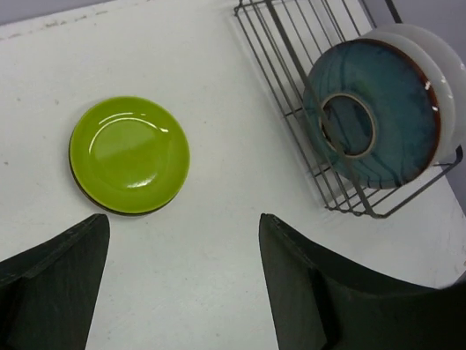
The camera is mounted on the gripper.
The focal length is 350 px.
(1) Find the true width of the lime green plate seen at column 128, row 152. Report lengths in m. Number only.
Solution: 0.151
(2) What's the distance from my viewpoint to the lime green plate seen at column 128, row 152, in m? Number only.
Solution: 0.446
